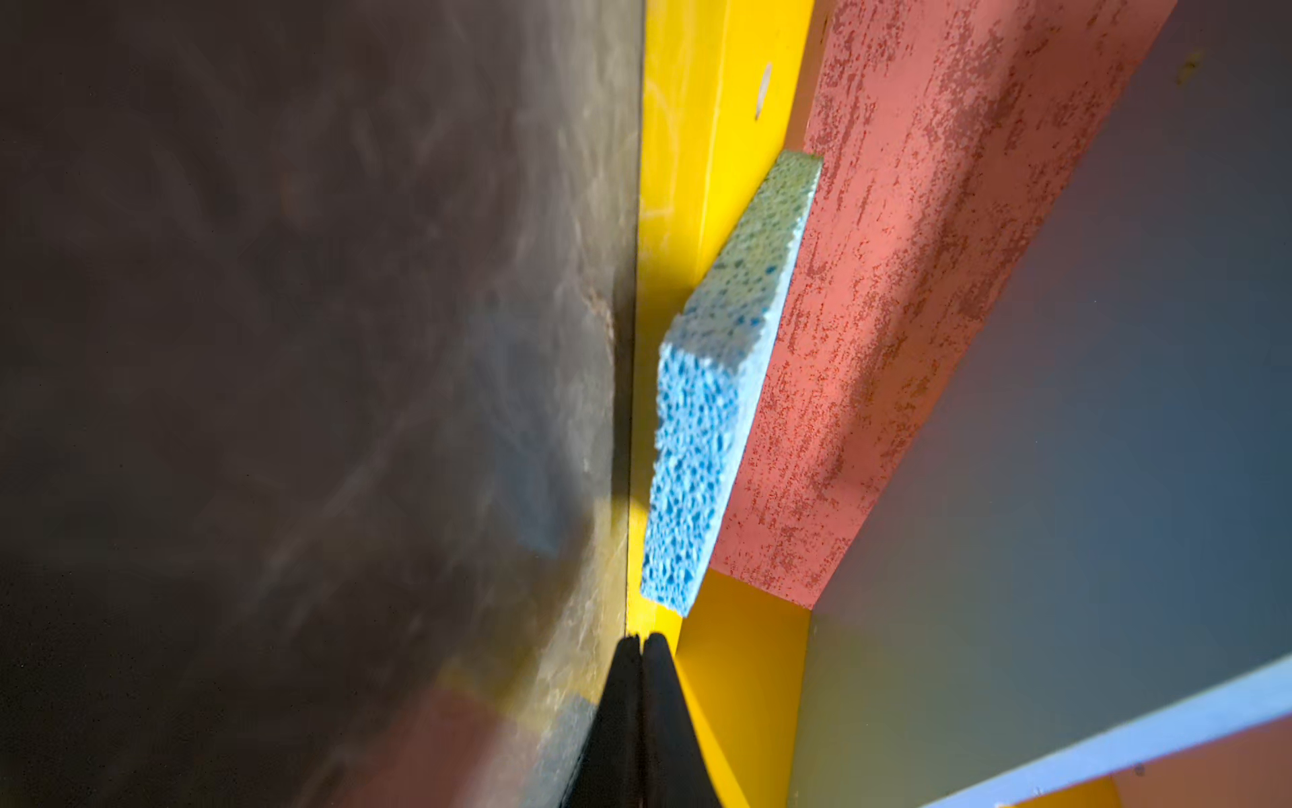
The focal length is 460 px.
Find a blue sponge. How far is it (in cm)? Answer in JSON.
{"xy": [715, 351], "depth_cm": 7.3}
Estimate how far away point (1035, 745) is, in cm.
13.5
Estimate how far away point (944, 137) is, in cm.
35.1
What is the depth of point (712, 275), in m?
0.090
